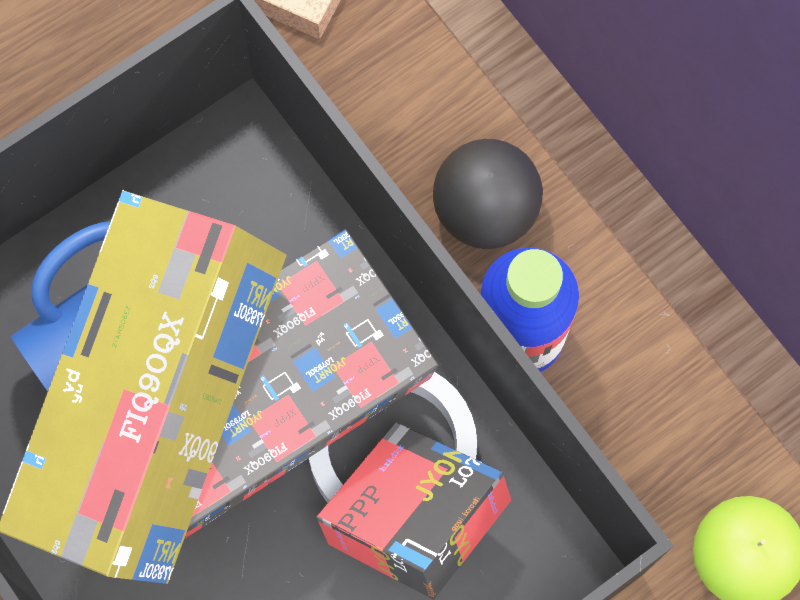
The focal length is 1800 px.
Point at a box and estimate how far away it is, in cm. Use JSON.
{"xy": [142, 390], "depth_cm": 91.3}
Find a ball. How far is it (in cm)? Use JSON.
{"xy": [487, 193], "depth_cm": 106.0}
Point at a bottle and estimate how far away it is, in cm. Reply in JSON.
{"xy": [533, 301], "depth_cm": 98.2}
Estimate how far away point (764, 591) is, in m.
1.01
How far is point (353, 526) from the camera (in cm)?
100.2
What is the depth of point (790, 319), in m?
1.98
